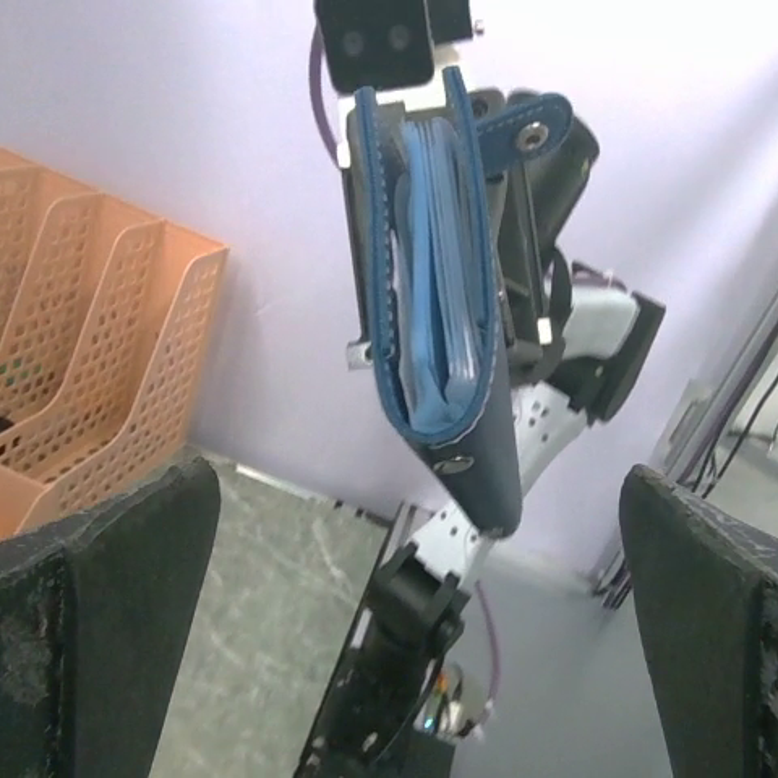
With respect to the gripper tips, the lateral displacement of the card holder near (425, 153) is 0.002m right.
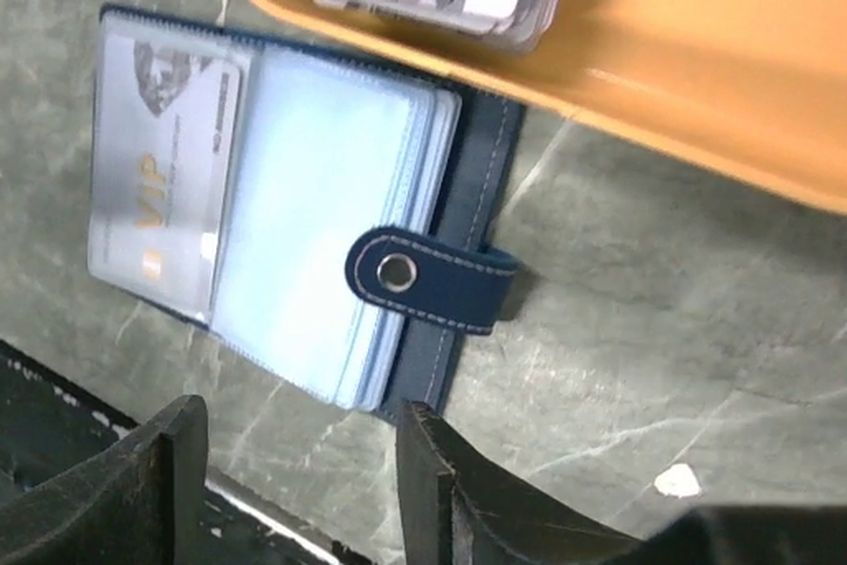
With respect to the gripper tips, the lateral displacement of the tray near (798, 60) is 0.102m right.
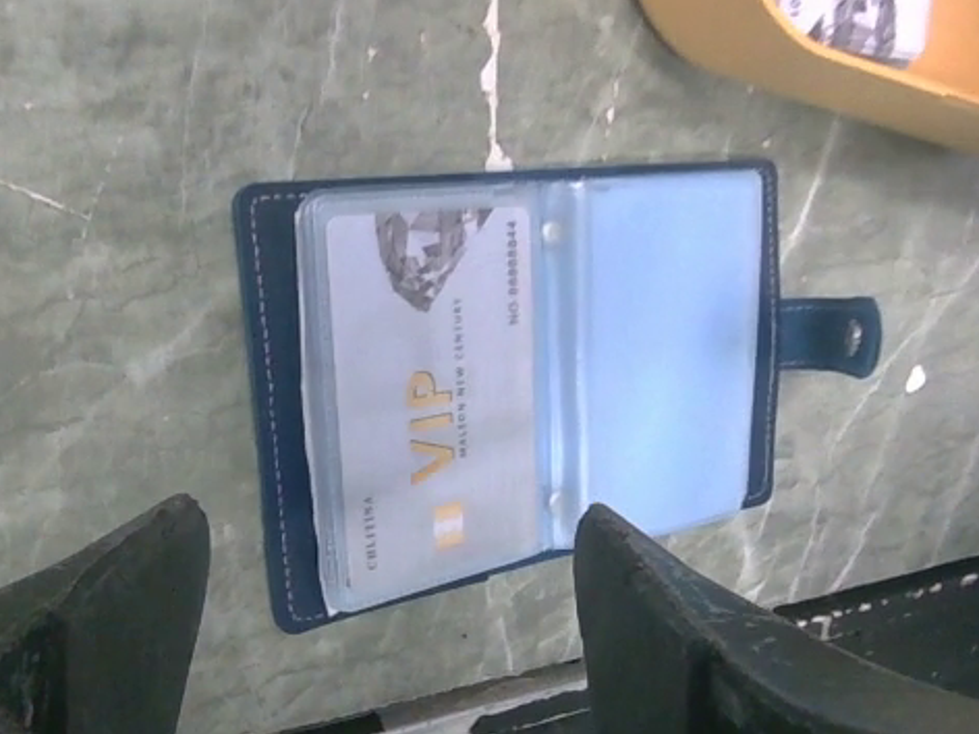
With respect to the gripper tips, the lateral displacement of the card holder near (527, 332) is 0.031m right.
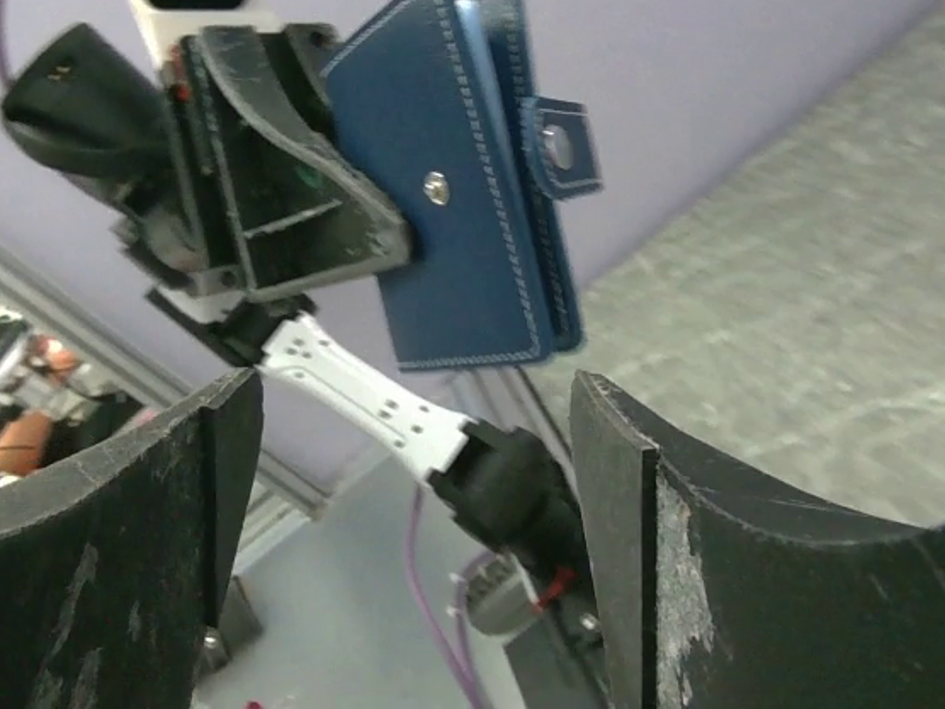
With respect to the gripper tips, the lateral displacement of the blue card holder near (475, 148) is 0.013m right.
